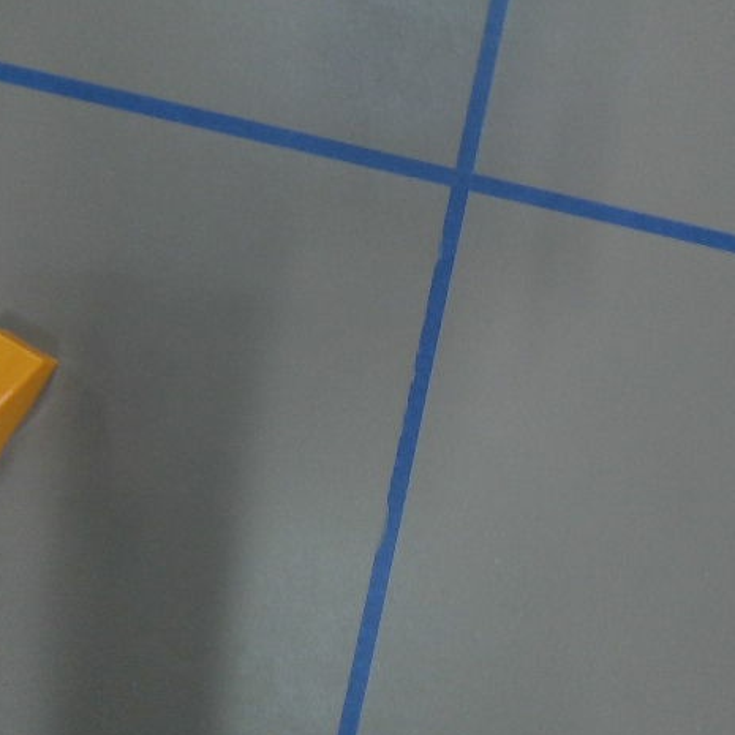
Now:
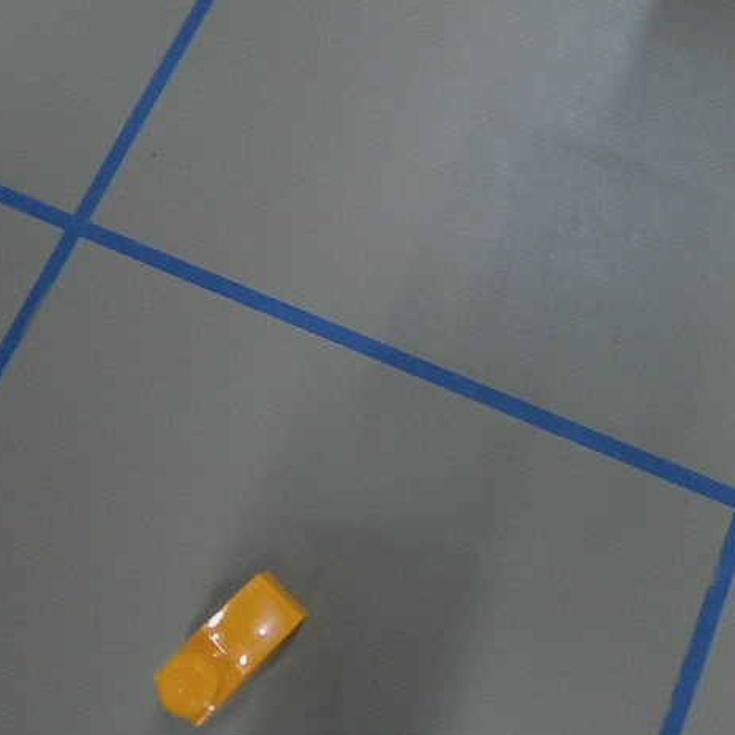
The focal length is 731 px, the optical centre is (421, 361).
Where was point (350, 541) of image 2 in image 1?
[84, 285]
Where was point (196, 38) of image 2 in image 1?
out of view
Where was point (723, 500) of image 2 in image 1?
[440, 180]
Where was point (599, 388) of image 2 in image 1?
[308, 91]
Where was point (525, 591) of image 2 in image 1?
[267, 299]
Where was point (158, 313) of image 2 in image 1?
out of view
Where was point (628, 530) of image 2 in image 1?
[355, 224]
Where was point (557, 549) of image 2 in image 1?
[291, 254]
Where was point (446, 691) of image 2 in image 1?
[208, 402]
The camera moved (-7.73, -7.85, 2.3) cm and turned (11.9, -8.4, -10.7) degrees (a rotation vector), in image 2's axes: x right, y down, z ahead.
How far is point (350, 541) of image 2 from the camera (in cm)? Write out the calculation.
Same point in image 1: (84, 285)
Lens distortion: small
Without the rotation = (84, 285) rotated by (-11.9, 8.4, 10.7) degrees = (213, 389)
Parallax in y = 389 − 541 = -152 px
Pixels from centre = 389 − 361 = 28 px
Depth = (focal length × move down − pixels from centre × move ahead) ÷ parallax = (731 × (-7.85) − 28 × 2.3) ÷ (-152) = (-5738.35 − 64.4) ÷ (-152) = -5802.75 ÷ (-152) = 38.2 cm
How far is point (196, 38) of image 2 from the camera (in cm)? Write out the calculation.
Same point in image 1: out of view, so can't triangulate
Depth ≈ 44.6 cm
